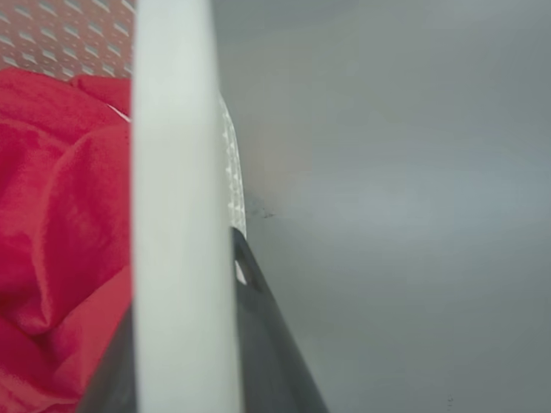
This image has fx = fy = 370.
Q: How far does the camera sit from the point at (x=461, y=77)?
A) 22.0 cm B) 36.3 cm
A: B
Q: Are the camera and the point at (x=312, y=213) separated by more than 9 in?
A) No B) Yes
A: B
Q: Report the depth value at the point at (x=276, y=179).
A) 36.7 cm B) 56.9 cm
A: A
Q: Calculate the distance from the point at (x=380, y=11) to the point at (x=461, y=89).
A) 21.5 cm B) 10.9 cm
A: B
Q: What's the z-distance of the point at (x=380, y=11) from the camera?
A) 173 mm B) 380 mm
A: B
